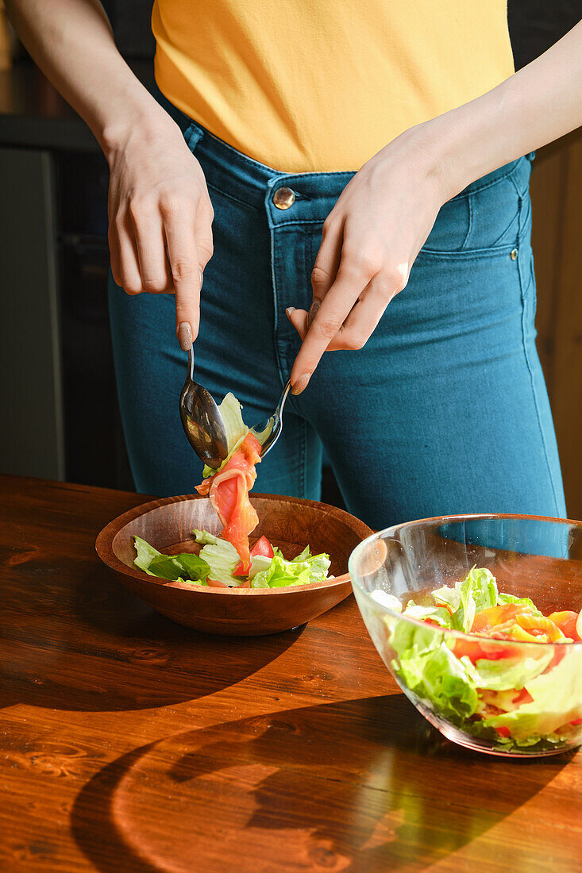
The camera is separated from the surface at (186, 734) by 86.5 centimetres.
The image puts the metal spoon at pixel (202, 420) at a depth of 110.8 centimetres.
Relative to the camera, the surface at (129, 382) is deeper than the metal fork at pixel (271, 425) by 19.0 centimetres.
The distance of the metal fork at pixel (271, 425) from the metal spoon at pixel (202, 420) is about 5.9 centimetres.
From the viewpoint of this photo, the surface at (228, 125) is 120.6 centimetres away.
